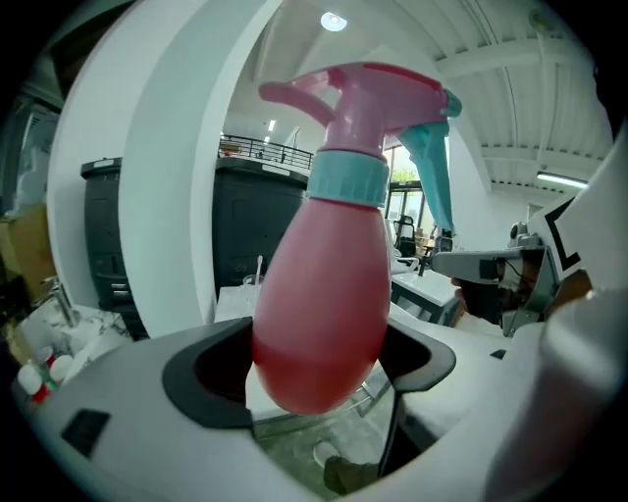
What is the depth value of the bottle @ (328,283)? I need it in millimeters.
67 millimeters
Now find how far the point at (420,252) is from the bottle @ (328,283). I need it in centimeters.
296.3 centimeters
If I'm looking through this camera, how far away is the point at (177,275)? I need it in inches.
11.7 inches
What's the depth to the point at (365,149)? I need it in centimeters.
6.1 centimeters
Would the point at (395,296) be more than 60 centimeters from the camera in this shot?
Yep
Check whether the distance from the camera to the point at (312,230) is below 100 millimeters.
Yep
